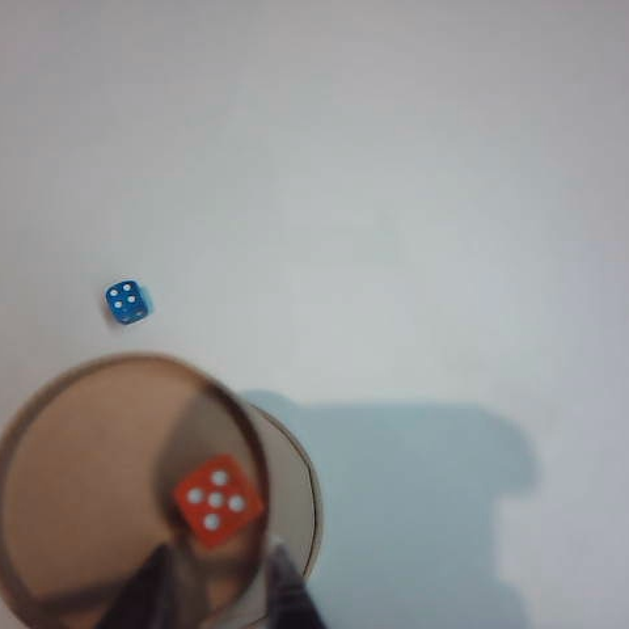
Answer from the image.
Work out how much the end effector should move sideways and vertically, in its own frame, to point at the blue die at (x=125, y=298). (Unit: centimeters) The gripper should go 4.6 cm to the left and 2.3 cm down.
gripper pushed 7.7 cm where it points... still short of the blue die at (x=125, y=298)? Yes.
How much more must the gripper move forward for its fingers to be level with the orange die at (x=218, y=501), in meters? About 0.008 m.
